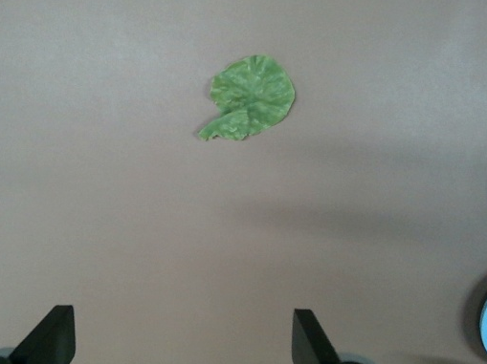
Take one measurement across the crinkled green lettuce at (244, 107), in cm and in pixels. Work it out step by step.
True span ≈ 10.1 cm
Edge pixels: (225, 69), (257, 133)
Span in the image = √((257 − 225)² + (133 − 69)²) = 72 px
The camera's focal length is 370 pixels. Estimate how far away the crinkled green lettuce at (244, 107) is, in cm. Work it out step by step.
Depth = focal length × true span / span in the image = 370 × 10.1 / 72 = 51.9 cm
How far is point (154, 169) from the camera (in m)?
0.563
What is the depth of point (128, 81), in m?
0.538
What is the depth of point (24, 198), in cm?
58.8
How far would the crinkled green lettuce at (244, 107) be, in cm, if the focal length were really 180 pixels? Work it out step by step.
Depth = focal length × true span / span in the image = 180 × 10.1 / 72 = 25.2 cm
